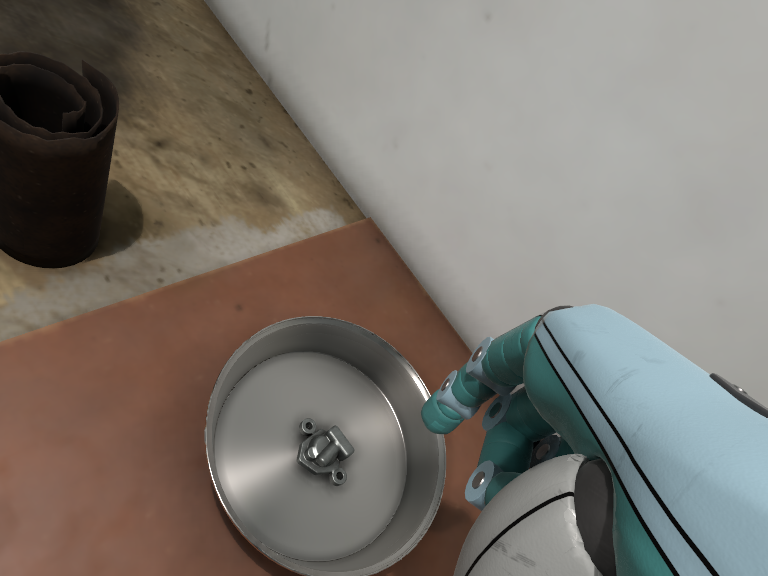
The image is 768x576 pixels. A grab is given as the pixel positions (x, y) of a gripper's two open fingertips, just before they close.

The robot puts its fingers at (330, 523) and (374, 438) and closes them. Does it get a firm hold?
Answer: No

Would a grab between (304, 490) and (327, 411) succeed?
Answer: Yes

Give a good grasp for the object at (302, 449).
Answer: [[304, 491], [335, 419]]

